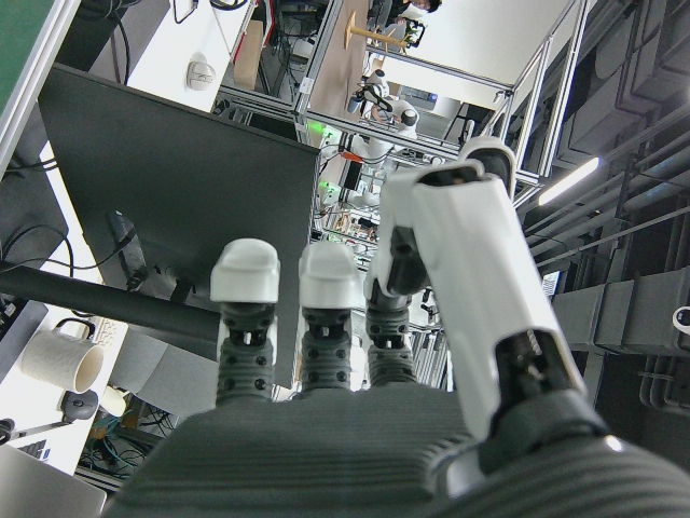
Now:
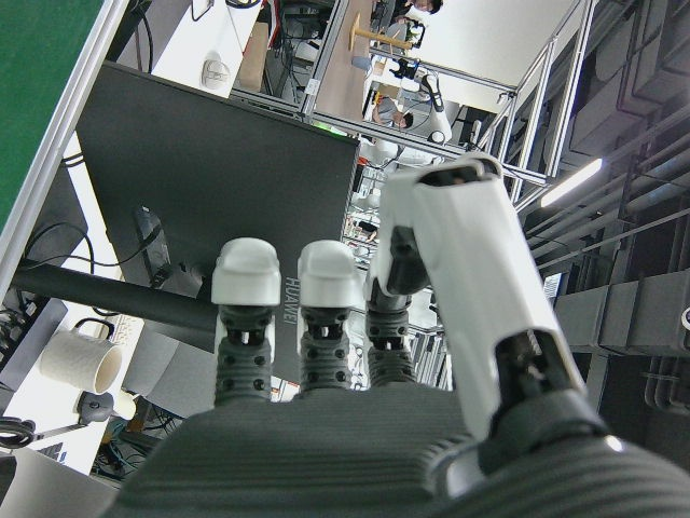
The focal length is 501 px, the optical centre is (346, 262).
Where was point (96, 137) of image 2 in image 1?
[68, 143]
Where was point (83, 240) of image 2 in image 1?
[63, 242]
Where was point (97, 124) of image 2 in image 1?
[67, 130]
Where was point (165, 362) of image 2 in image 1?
[156, 359]
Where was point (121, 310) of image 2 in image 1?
[95, 312]
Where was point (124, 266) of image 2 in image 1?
[101, 268]
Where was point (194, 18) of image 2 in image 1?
[177, 21]
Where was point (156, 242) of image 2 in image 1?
[131, 245]
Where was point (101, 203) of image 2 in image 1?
[76, 206]
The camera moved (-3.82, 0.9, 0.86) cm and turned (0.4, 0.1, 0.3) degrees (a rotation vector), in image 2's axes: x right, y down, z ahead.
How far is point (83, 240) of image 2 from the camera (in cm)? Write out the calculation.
In image 1: (63, 242)
Lens distortion: small
Corrected for the turn = (63, 242) rotated by (-0.4, -0.1, -0.3) degrees = (62, 247)
Parallax in x = 62 - 83 = -21 px
Pixels from centre = 62 - 346 = -284 px
Depth = (focal length * move right - pixels from centre * move ahead) / parallax = (501 * (-3.82) - (-284) * 0.86) / (-21) = (-1913.82 - (-244.24)) / (-21) = -1669.58 / (-21) = 79.5 cm
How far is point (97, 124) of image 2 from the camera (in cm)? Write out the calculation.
In image 1: (67, 130)
Lens distortion: small
Corrected for the turn = (67, 130) rotated by (-0.4, -0.1, -0.3) degrees = (66, 135)
Parallax in x = 66 - 97 = -31 px
Pixels from centre = 66 - 346 = -280 px
Depth = (focal length * move right - pixels from centre * move ahead) / parallax = (501 * (-3.82) - (-280) * 0.86) / (-31) = (-1913.82 - (-240.8)) / (-31) = -1673.02 / (-31) = 54.0 cm
